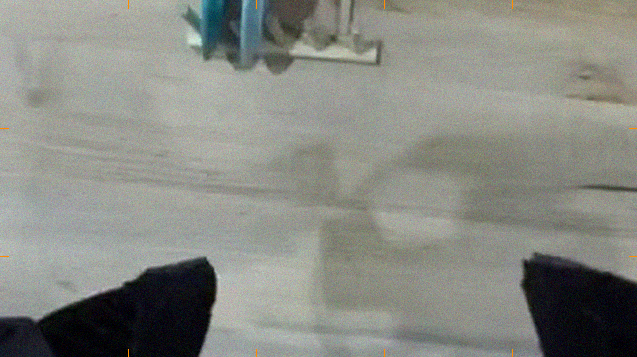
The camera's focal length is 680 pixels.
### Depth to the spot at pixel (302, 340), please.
47.2 cm

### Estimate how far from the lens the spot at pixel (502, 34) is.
46.6 cm

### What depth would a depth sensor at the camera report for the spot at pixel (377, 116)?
47.1 cm

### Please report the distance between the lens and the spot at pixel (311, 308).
47.2 cm

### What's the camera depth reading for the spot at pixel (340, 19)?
47.1 cm

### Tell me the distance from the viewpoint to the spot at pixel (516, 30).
46.5 cm

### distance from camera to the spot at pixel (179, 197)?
47.9 cm

